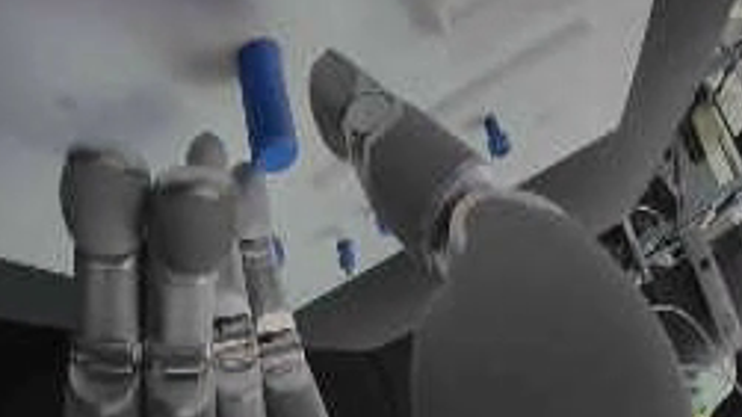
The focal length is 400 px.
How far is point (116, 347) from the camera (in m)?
0.076
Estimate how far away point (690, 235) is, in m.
1.029
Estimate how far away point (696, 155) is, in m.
1.095
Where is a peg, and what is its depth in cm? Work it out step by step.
Position in the image: (267, 96)
Edge pixels: (256, 39), (277, 173)
Span in the image = sqrt((277 - 256)**2 + (173 - 39)**2) = 136 px
Real span ~ 4.7 cm
Distance = focal length * real span / span in the image = 400 * 4.7 / 136 = 13.8 cm
